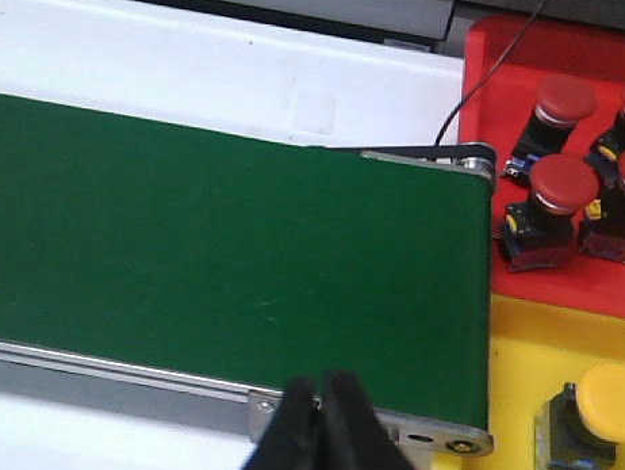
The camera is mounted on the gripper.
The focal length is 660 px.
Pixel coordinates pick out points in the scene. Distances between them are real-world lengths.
[INFO] line length pixel x=209, y=425 to pixel x=104, y=235: 0.12 meters
[INFO] camera depth of pixel x=222, y=271: 0.33 meters
[INFO] pixel x=171, y=90 or pixel x=49, y=390 farther away: pixel x=171, y=90
[INFO] pixel x=142, y=30 depth value: 0.53 meters
[INFO] pixel x=209, y=425 distance from lens: 0.36 meters
[INFO] measured depth of pixel x=104, y=235: 0.34 meters
[INFO] pixel x=236, y=454 depth from viewpoint: 0.35 meters
